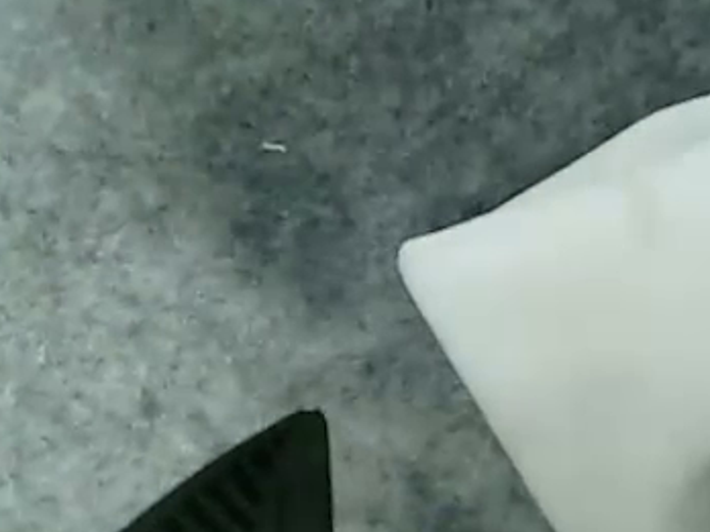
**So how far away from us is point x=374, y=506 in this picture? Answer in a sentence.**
The camera is 14.9 cm from point x=374, y=506.

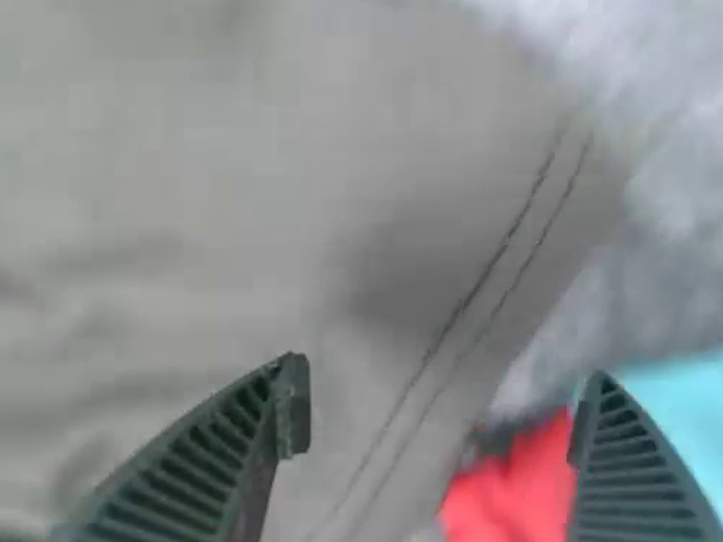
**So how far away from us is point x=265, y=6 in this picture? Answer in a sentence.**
The camera is 16.7 cm from point x=265, y=6.

